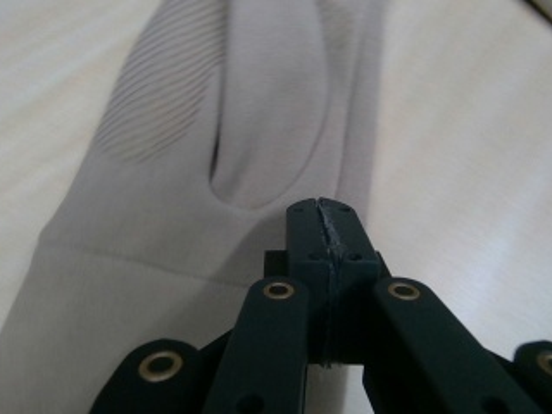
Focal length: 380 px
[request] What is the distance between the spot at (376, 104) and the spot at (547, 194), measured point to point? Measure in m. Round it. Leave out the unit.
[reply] 0.07
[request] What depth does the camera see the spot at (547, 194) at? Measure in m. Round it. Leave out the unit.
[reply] 0.13
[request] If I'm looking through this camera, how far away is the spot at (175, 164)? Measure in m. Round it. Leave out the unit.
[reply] 0.11
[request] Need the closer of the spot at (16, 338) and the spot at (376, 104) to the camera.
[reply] spot at (16, 338)
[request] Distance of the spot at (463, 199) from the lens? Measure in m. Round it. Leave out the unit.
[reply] 0.13
